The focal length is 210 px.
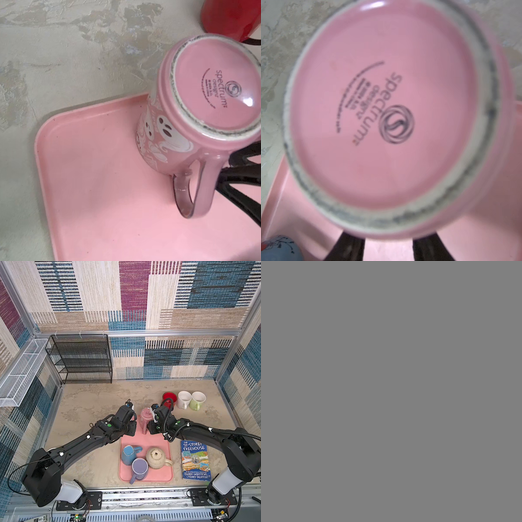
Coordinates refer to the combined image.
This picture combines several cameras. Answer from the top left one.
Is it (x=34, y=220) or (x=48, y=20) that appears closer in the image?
(x=34, y=220)

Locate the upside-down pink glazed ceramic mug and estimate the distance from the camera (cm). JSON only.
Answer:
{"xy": [209, 88], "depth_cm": 14.2}

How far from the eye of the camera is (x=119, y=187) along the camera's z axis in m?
0.230

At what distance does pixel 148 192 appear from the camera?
23.1cm

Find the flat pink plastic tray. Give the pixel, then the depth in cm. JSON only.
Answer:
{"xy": [111, 218], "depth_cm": 21.9}

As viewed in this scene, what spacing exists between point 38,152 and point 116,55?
15.1 cm

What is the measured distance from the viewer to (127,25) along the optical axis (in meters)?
0.302

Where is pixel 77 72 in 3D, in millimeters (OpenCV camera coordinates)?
(-65, -68, 271)

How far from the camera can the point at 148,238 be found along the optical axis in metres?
0.216

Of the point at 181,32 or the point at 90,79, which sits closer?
the point at 90,79

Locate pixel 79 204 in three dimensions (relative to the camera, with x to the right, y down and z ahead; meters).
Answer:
(-0.053, 0.073, 0.220)

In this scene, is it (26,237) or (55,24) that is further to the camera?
(55,24)

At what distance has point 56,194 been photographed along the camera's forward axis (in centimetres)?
22.1

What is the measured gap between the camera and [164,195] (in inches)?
9.11

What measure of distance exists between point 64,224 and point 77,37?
0.216 meters

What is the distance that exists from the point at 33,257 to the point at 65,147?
4.15 inches

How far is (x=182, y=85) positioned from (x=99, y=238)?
0.163 meters

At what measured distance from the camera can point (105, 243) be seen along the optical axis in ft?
0.692

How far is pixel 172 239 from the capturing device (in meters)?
0.218
